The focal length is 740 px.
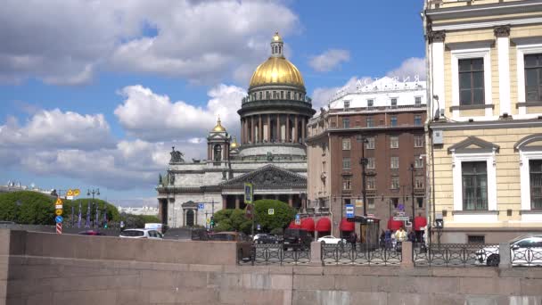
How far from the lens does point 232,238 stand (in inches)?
1433

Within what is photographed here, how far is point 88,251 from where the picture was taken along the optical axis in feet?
82.8

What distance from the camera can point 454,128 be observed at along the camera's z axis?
32625 mm

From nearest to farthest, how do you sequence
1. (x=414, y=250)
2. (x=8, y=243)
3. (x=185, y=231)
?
(x=8, y=243), (x=414, y=250), (x=185, y=231)

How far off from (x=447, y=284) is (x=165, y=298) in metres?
9.56

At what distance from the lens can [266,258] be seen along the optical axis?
26.6m

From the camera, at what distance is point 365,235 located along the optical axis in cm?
4309

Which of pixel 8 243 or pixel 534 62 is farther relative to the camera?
pixel 534 62

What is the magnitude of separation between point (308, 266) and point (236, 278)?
2532 mm

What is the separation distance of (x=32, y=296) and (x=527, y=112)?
21.5 metres

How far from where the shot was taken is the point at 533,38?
32281mm

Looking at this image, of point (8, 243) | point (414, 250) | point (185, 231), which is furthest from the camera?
point (185, 231)

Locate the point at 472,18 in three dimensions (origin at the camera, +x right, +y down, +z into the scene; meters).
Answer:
(8.97, -5.96, 33.06)

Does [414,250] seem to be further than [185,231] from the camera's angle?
No

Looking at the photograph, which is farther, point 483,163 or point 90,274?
point 483,163

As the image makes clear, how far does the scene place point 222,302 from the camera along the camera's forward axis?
25.7 m

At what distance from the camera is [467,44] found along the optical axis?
33.0 meters

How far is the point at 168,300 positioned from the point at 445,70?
53.1 ft

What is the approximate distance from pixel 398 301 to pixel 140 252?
29.5ft

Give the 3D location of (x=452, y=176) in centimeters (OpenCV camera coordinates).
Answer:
(790, 103, 3241)

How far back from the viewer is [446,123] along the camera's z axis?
32.7 m

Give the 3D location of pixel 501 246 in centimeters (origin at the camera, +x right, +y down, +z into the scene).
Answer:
(739, 301, 2386)

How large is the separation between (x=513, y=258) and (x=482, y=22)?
41.4ft
